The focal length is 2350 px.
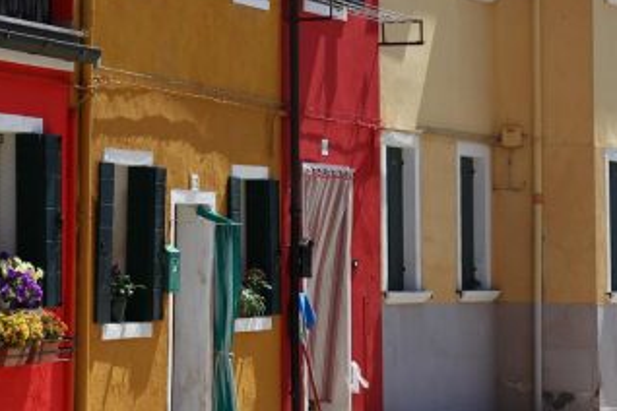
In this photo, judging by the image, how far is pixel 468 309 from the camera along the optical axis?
25016mm

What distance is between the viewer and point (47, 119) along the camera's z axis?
16.7m

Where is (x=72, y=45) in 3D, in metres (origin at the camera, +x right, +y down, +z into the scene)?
(-1.67, -1.13, 16.61)

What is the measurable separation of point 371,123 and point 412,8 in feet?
5.19

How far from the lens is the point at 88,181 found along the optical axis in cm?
1710

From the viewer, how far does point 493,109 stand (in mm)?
25932

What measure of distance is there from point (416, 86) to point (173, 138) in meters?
5.66

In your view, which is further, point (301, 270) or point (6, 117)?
point (301, 270)

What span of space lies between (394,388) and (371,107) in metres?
2.77

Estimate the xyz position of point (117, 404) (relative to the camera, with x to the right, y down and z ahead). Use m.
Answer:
(-1.42, 1.48, 17.49)

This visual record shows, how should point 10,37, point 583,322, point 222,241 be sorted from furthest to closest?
point 583,322 > point 222,241 > point 10,37

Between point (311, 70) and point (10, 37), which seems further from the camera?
point (311, 70)

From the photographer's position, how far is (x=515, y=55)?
26112mm

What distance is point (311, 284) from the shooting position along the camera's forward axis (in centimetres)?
2154

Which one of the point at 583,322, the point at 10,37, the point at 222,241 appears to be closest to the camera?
the point at 10,37

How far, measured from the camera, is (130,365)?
17.7 metres

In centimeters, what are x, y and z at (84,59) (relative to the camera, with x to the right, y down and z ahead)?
(-161, -105, 1680)

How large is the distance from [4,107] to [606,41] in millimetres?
11694

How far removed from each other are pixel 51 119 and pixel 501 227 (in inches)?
394

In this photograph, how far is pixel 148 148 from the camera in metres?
18.2

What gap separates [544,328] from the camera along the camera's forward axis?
84.8 feet

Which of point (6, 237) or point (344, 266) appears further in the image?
point (344, 266)

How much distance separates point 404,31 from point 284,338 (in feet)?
14.0
